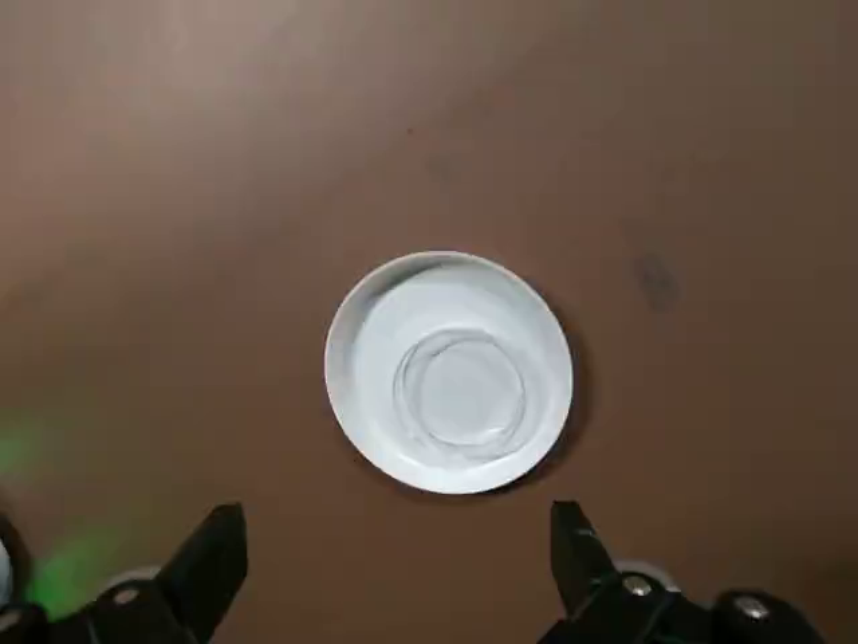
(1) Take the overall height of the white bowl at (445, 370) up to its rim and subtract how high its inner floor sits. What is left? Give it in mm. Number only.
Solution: 12
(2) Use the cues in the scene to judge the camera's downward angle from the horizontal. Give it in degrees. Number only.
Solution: 73
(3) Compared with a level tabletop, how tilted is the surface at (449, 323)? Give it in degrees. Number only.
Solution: 3
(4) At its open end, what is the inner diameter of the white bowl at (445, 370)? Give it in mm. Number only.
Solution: 171
